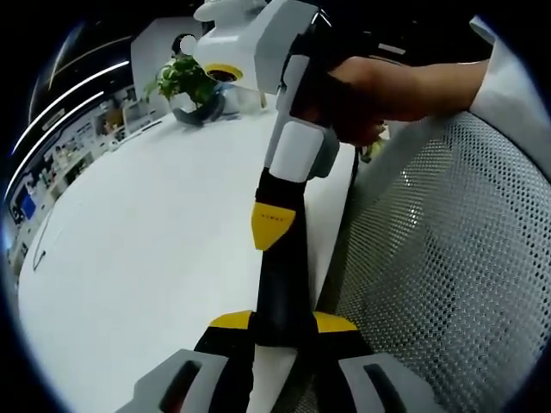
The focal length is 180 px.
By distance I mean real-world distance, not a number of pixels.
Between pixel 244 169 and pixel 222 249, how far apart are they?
144 mm

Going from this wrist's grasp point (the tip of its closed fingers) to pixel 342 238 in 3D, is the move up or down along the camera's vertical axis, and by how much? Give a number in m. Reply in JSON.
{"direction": "up", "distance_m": 0.033}

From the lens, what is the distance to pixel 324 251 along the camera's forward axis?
0.161 m

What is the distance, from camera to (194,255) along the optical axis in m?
0.158

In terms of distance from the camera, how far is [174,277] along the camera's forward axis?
14.0 centimetres

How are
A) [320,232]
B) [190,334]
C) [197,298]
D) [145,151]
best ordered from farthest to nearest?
[145,151], [320,232], [197,298], [190,334]

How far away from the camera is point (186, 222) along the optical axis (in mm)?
188

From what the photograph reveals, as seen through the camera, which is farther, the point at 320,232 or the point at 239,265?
the point at 320,232

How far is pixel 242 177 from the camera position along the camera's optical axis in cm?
24.5

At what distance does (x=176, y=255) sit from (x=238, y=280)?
0.075 meters

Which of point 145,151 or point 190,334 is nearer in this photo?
point 190,334

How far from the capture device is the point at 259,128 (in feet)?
1.294

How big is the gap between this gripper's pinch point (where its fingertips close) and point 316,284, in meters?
0.031

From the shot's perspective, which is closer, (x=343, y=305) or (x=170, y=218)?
(x=343, y=305)

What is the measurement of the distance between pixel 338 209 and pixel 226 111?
540mm

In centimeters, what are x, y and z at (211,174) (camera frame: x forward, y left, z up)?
(25.5, 11.3, 7.3)

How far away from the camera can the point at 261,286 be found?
123mm

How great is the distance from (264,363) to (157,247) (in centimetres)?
15.8

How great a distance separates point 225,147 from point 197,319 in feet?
1.015

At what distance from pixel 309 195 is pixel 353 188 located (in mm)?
62

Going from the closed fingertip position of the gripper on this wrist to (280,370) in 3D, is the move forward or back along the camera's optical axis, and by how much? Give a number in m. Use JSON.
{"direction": "back", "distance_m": 0.031}

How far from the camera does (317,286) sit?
13.8 centimetres

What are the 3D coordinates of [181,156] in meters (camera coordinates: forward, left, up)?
(0.317, 0.218, 0.137)

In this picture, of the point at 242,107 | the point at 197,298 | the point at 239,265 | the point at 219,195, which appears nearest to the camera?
the point at 197,298

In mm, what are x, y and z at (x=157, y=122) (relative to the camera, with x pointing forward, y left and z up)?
(657, 653, 507)

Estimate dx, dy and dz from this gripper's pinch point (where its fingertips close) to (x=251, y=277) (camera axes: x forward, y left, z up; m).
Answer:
(0.020, 0.025, 0.005)

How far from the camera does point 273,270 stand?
0.412ft
